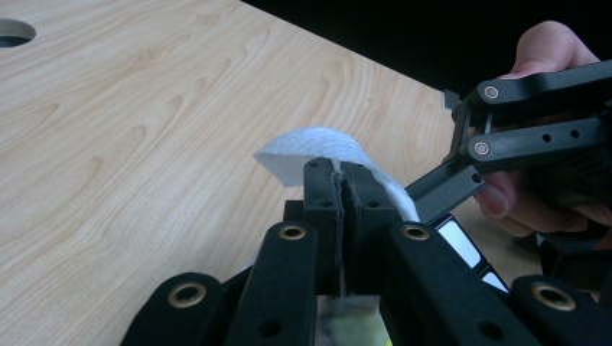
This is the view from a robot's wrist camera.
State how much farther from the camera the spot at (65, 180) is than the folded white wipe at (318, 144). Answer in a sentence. It's 9.4 cm farther away.
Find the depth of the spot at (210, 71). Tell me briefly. Roughly 31.9 cm.
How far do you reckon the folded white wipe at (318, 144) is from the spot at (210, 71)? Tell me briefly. 25.0 cm
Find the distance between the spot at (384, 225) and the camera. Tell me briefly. 7.6 cm from the camera.
